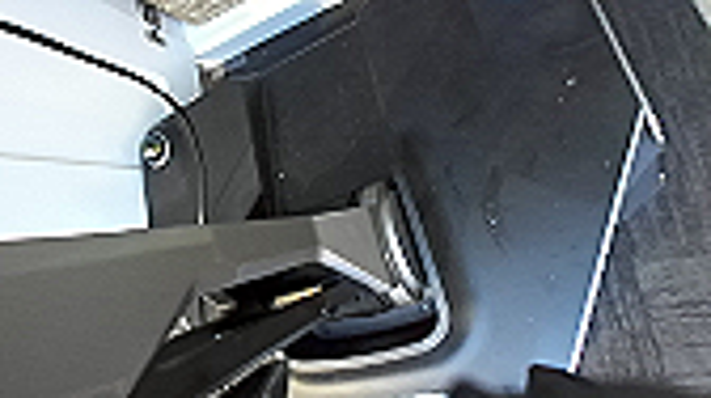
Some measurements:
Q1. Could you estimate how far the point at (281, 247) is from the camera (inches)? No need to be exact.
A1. The depth is 9 inches.

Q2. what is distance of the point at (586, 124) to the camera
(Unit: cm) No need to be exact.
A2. Somewhere near 35 centimeters.

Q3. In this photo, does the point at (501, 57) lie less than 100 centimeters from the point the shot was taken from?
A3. Yes

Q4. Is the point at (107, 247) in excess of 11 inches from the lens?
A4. No

